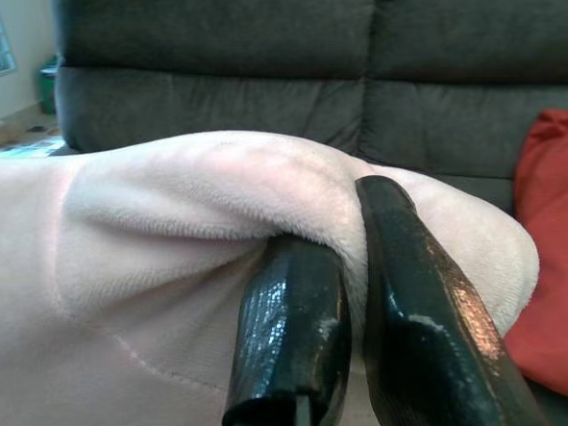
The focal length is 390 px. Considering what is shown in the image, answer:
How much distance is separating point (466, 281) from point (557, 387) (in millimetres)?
529

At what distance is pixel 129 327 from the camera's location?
9.1cm

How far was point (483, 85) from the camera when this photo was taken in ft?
2.620

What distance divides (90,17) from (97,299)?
2.893 feet

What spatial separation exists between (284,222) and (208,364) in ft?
0.143

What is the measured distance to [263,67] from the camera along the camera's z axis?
31.40 inches

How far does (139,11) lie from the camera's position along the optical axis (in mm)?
758

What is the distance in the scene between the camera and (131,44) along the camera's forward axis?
0.784 meters

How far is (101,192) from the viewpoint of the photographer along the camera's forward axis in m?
0.090

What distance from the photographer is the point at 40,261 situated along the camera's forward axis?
94 mm

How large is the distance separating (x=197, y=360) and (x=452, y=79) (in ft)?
2.803

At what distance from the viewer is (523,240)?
9.3 centimetres

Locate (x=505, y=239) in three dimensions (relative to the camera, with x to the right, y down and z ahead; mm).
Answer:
(50, 6, 89)

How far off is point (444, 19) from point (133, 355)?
0.848 meters

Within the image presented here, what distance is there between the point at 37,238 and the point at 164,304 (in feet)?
0.132

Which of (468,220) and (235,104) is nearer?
(468,220)

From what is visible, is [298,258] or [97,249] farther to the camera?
[97,249]

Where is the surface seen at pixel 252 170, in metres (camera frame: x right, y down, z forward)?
(-0.006, -0.008, 0.073)

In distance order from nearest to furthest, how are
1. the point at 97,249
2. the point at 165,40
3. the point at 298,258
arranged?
the point at 298,258
the point at 97,249
the point at 165,40

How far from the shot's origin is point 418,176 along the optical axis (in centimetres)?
10.7

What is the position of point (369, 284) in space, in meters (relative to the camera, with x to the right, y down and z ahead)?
(0.014, 0.012, 0.067)

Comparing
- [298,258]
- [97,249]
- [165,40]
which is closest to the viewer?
[298,258]

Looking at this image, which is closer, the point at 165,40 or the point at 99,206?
the point at 99,206
